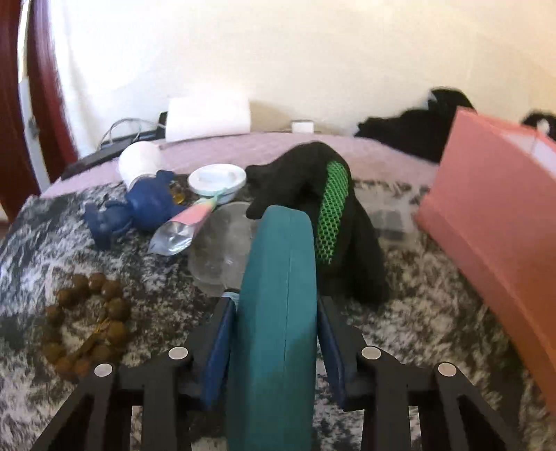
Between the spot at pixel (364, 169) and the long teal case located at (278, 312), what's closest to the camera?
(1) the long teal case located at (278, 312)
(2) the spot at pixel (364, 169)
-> (1) the long teal case located at (278, 312)
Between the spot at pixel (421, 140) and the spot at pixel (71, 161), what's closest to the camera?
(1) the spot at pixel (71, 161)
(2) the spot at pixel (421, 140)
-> (2) the spot at pixel (421, 140)
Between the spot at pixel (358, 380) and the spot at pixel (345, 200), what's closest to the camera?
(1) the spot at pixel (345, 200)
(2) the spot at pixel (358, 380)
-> (2) the spot at pixel (358, 380)
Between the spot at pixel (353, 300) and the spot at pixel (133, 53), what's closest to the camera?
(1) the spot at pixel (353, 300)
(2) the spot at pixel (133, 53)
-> (1) the spot at pixel (353, 300)
